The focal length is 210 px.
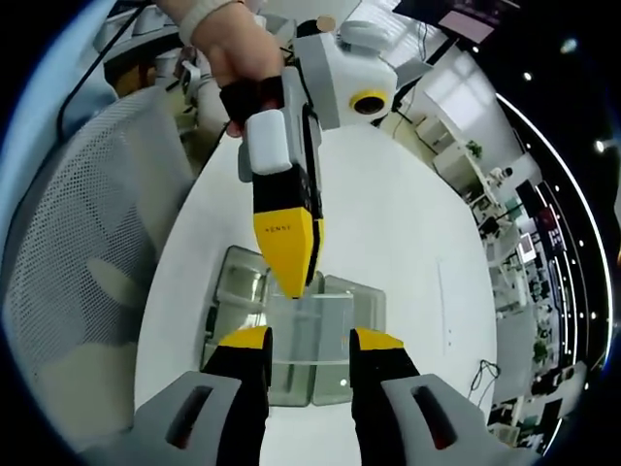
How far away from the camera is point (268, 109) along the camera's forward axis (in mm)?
97

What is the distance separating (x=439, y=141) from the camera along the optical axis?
357.0 cm

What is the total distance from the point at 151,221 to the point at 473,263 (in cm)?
96.8

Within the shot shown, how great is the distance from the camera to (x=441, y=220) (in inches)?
23.84

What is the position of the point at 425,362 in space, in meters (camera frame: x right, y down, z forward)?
(0.237, 0.259, 0.319)

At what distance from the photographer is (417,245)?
458 millimetres

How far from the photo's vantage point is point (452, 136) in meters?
2.913

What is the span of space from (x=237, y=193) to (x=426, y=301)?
43.4 centimetres

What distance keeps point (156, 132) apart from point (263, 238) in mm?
201

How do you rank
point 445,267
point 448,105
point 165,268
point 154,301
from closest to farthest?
point 154,301, point 165,268, point 445,267, point 448,105

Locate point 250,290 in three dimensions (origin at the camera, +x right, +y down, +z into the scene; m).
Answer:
(-0.075, 0.066, 0.241)

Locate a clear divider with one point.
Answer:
[309, 331]

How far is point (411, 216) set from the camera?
1.649 feet

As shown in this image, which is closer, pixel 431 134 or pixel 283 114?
pixel 283 114

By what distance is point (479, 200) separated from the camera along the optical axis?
2.837 metres

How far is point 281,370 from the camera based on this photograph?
0.696 feet

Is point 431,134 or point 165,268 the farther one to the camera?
point 431,134

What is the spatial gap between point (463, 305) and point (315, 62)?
0.676m
